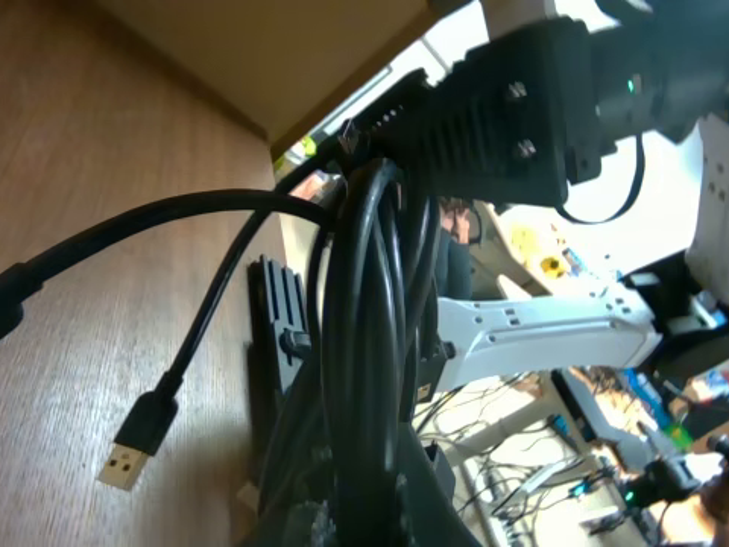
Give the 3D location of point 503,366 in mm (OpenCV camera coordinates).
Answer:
(112, 75, 393)

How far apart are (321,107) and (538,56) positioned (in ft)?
2.309

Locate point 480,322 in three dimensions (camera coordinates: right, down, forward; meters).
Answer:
(0.091, 0.038, 0.383)

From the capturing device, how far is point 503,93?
6.98 inches

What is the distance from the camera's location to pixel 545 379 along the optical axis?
1310 millimetres

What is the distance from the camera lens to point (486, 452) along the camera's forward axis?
5.057 feet

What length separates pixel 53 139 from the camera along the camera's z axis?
0.448 m

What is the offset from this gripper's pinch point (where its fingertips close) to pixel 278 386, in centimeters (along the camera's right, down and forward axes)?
(-7.8, 6.9, 35.5)

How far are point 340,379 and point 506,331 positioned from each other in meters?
0.325

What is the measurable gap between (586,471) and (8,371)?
1267mm

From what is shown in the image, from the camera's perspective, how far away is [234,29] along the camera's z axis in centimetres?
72.4

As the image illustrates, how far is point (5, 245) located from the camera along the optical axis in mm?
350

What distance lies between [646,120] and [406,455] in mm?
222

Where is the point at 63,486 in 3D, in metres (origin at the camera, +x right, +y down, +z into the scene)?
(-0.176, 0.125, 0.288)

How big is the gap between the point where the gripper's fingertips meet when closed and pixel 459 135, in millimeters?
127

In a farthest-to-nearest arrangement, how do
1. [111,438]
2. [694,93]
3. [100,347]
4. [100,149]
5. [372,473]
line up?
1. [100,149]
2. [100,347]
3. [111,438]
4. [694,93]
5. [372,473]

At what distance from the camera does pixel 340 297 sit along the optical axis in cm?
8.5

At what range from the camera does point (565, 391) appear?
1.258 metres

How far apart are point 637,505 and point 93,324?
121.5cm

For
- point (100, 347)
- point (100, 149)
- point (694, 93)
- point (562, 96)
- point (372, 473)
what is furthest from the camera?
point (100, 149)

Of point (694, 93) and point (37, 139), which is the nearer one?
point (694, 93)

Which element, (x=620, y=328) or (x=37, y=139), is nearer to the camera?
(x=620, y=328)

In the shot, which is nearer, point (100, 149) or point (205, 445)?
point (205, 445)

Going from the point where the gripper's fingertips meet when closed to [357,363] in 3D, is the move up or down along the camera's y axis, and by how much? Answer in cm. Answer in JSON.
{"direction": "up", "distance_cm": 1.9}

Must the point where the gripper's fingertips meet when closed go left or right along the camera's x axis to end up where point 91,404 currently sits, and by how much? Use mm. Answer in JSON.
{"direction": "left", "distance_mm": 183}

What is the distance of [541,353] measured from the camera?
15.56 inches

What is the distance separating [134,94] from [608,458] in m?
1.296
